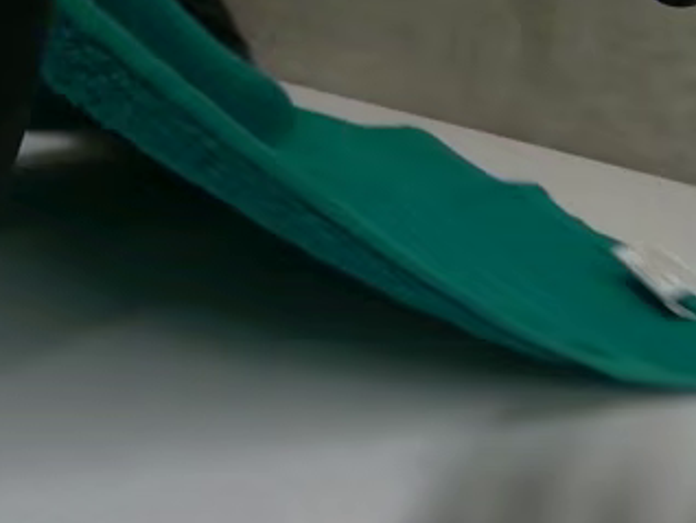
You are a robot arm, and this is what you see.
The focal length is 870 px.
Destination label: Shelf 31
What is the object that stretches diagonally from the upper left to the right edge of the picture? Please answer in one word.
Cloth
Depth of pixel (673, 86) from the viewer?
62 centimeters
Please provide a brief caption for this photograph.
Green fabric draped over a pale surface
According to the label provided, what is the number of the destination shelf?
The destination is shelf number 31.
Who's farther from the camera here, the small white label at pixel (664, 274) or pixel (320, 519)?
The small white label at pixel (664, 274)
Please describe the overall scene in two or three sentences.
A green, towel-like piece of fabric slopes down from the upper left onto a pale surface, casting a dark shadow beneath it. A small white tag-like item is visible on the fabric near the right edge. A plain greyish-beige area fills the upper right background, and the image is somewhat blurred.
